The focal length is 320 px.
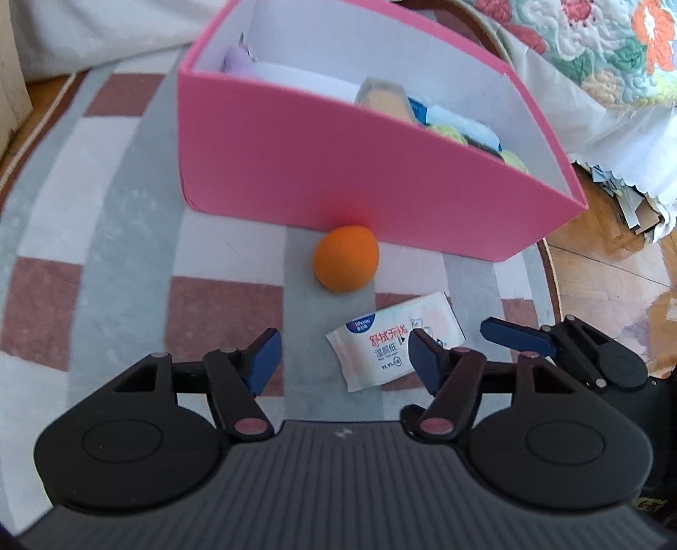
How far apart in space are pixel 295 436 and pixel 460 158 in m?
0.151

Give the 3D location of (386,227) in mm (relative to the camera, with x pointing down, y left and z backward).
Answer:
(-25, -32, -224)

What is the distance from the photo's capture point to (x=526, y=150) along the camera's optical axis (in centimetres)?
26.2

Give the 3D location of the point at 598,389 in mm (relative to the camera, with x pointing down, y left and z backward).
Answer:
(74, -148, -126)

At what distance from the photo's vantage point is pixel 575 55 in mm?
248

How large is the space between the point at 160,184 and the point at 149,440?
19.5cm

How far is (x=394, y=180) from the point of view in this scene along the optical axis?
174 millimetres

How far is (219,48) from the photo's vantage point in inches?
6.36

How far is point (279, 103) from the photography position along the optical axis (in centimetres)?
12.3

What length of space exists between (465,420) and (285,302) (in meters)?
0.150

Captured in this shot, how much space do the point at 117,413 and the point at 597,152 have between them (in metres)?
0.750

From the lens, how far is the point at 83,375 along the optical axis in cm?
13.1

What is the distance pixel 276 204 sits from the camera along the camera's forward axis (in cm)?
19.4

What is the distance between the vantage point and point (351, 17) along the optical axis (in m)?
0.241

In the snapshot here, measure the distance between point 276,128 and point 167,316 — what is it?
0.123 m

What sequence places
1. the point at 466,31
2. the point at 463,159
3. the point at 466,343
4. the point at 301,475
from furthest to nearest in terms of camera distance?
the point at 466,31, the point at 466,343, the point at 463,159, the point at 301,475

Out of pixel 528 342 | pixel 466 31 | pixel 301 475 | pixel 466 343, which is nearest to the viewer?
pixel 301 475

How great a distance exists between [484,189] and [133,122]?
27.8 cm

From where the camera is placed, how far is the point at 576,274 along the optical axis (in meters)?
0.362

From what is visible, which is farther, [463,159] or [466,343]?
[466,343]

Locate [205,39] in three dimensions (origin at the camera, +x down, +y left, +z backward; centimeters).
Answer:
(-11.4, 7.0, -12.2)

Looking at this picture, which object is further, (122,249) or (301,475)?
(122,249)

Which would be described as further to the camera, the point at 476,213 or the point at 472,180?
the point at 476,213
